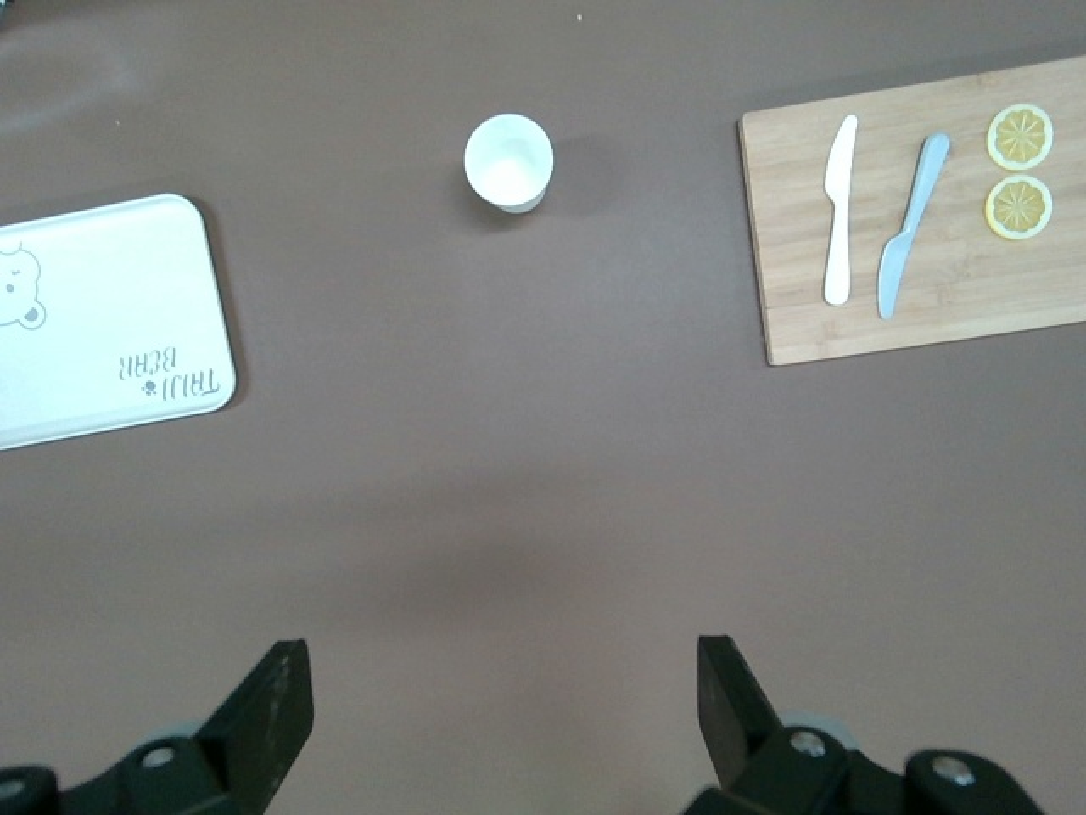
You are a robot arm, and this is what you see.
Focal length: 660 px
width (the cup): 3 inches.
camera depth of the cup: 23 inches.
